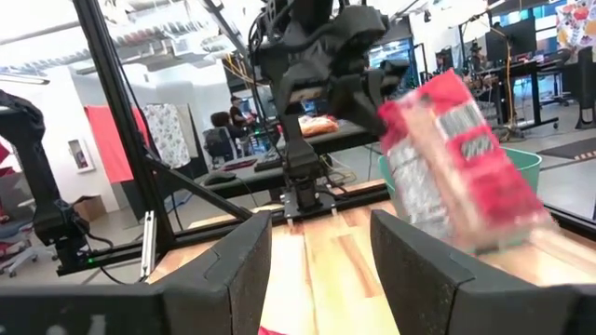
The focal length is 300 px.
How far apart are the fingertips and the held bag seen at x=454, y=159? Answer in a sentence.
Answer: The held bag seen at x=454, y=159 lies roughly 8.8 inches from the fingertips.
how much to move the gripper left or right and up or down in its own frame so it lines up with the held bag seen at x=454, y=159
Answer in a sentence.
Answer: To line the gripper up with the held bag seen at x=454, y=159 in its own frame, it should move 5.5 inches right and 1.4 inches down.
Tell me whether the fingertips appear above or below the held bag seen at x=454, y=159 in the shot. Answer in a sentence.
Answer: In the shot, the fingertips are below the held bag seen at x=454, y=159.
